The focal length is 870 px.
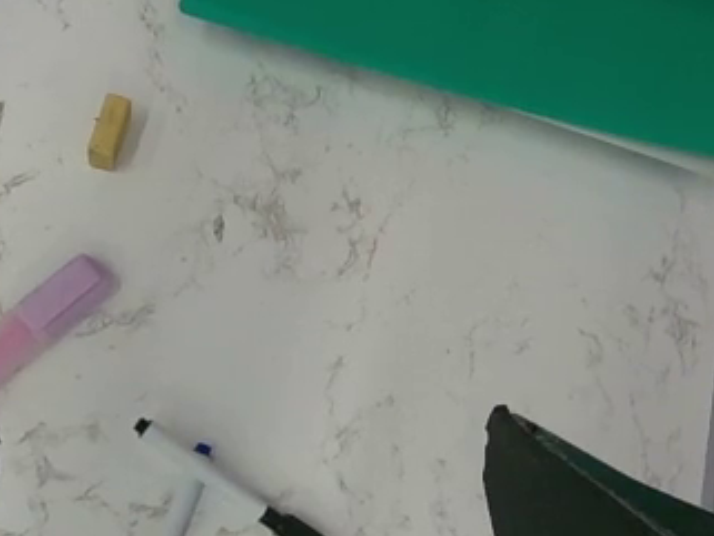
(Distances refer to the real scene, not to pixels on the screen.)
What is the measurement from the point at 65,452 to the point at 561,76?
31.6 centimetres

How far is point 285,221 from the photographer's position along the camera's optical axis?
17.81 inches

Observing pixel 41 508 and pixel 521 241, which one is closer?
pixel 41 508

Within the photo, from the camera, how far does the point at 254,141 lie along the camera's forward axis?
0.462 metres

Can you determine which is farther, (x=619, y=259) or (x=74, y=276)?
(x=619, y=259)

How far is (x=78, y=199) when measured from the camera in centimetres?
42.7

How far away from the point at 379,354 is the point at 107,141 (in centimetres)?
17.2

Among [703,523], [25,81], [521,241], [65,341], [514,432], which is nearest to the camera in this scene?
[703,523]

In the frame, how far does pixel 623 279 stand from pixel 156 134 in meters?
0.263

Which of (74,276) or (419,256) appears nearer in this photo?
(74,276)

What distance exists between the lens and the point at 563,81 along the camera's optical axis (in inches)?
18.68

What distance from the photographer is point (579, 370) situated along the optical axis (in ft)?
1.536

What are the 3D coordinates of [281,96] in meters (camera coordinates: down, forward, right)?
(-0.092, 0.474, -0.042)

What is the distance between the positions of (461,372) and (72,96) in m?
0.247

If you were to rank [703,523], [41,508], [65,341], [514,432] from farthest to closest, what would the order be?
[65,341] → [41,508] → [514,432] → [703,523]

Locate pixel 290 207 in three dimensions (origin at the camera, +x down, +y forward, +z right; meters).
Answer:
(-0.031, 0.455, -0.036)

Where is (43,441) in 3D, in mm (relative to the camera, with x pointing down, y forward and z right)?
(81, 387, -146)

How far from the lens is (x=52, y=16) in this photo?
45.5cm

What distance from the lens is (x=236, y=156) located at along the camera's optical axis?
0.457 meters

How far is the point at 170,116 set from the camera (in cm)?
45.4

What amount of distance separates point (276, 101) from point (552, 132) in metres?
0.158

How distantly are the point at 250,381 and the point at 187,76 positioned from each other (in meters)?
0.168

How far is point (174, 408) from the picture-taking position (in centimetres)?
40.8
